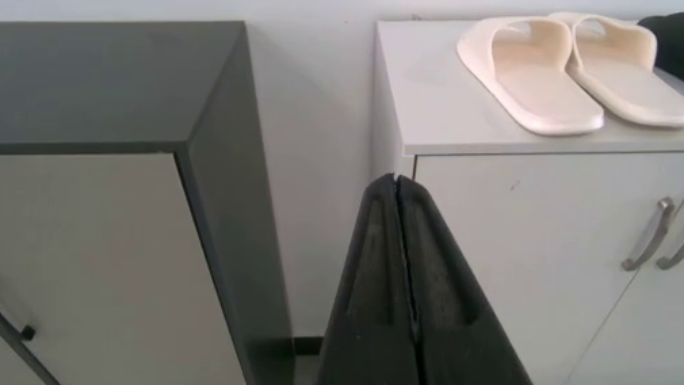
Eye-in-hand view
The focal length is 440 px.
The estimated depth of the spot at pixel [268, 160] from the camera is 688 millimeters.
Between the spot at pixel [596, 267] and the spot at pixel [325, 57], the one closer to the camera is the spot at pixel [596, 267].
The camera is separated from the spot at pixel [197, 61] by 465 millimeters.
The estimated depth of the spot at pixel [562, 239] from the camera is 411 millimeters.
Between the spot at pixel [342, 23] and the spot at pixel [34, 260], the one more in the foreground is the spot at pixel [34, 260].
